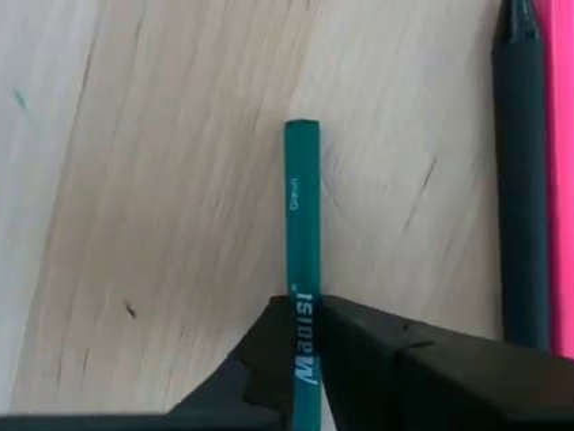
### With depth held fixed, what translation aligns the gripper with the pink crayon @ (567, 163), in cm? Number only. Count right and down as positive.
(5.4, -3.9)

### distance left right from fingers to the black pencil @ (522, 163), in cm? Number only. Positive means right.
4.4

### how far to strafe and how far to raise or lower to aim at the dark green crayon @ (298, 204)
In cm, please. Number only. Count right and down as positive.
(-0.4, -3.0)

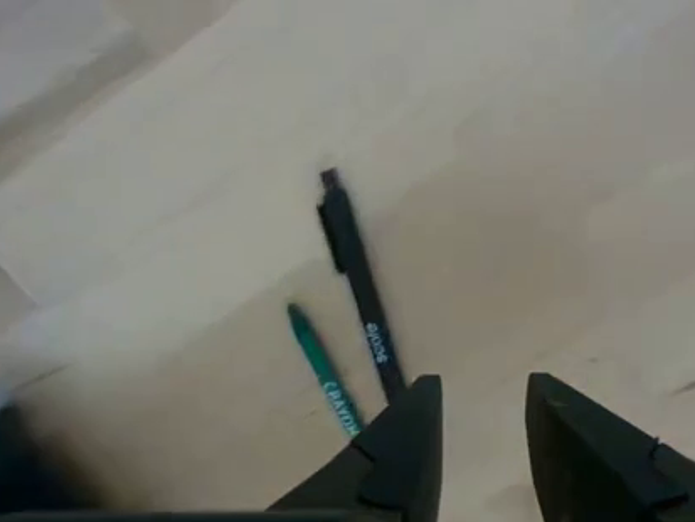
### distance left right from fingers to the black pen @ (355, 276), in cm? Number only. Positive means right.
-4.2

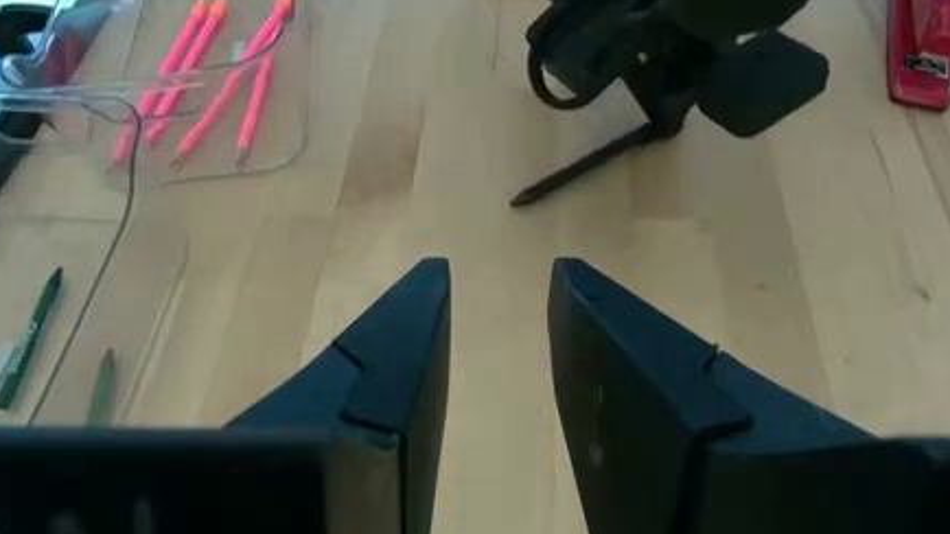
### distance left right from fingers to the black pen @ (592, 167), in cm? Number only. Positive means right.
9.0

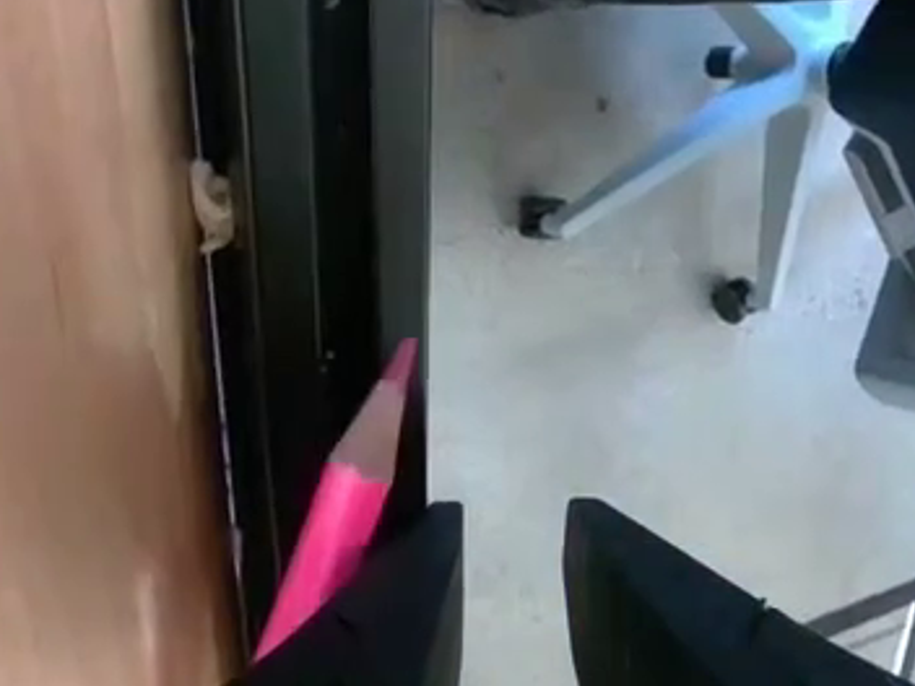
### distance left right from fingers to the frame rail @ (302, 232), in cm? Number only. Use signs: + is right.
-2.3

